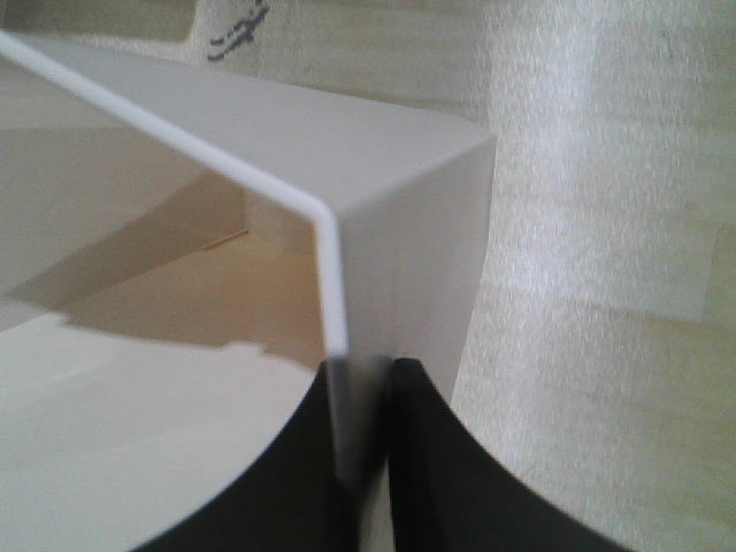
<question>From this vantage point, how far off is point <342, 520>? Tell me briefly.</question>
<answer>Estimated at 64 millimeters.</answer>
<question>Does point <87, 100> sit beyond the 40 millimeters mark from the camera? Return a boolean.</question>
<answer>true</answer>
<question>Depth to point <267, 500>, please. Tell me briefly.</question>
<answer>Close to 69 millimeters.</answer>
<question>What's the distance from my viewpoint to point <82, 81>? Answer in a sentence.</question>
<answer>It's about 88 millimeters away.</answer>
